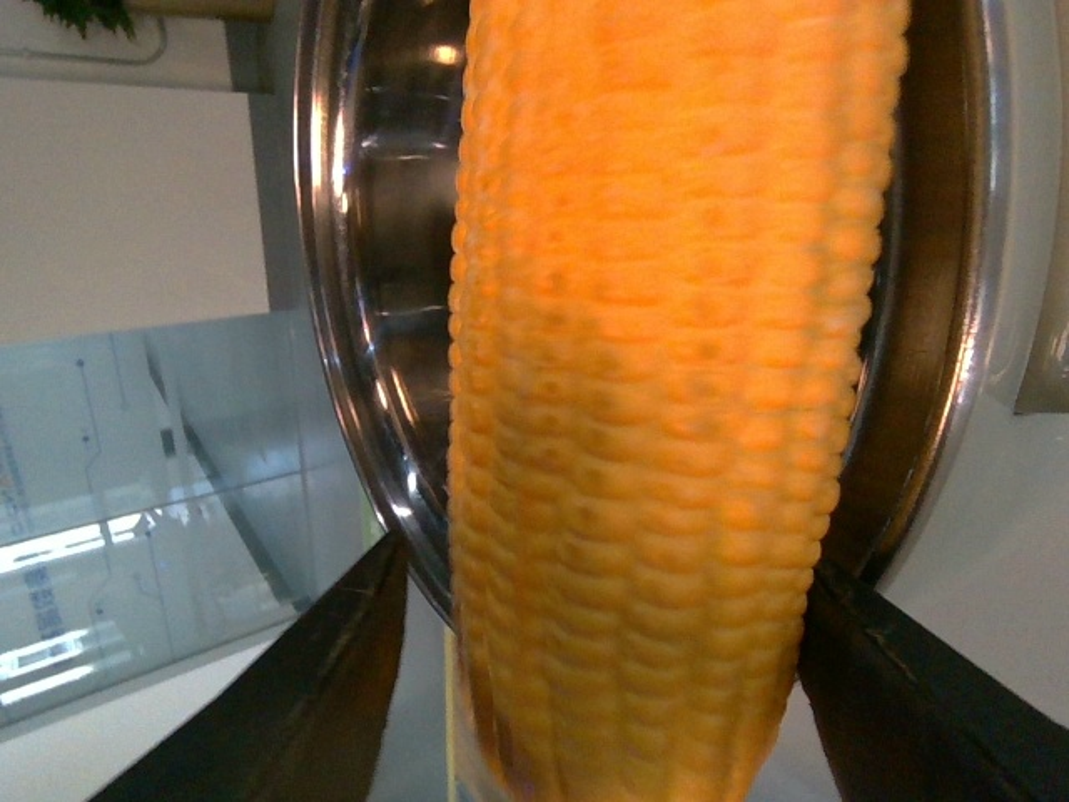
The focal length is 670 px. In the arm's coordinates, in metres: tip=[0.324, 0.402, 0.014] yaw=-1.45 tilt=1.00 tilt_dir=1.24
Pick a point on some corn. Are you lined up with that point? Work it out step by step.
Corn: pixel (653, 418)
Spot straight below the gripper: (586, 558)
Error right in the picture ~ 0.024 m
Error up in the picture ~ 0.026 m
Picture right, in the arm's axes = (cos(yaw), sin(yaw)) = (cos(-1.45), sin(-1.45)) = (0.121, -0.993)
Picture up, in the arm's axes = (-sin(yaw), cos(yaw)) = (0.993, 0.121)
Move = error right * picture right + error up * picture up = 0.024 * (0.121, -0.993) + 0.026 * (0.993, 0.121) = (0.029, -0.021) m
Target = tip + move = (0.324, 0.402) + (0.029, -0.021) = (0.353, 0.381) m
Distance to move = sqrt(0.029**2 + (-0.021)**2) = 0.036 m
Lined up (within 0.02 m)? 0.036 >= 0.02, so no
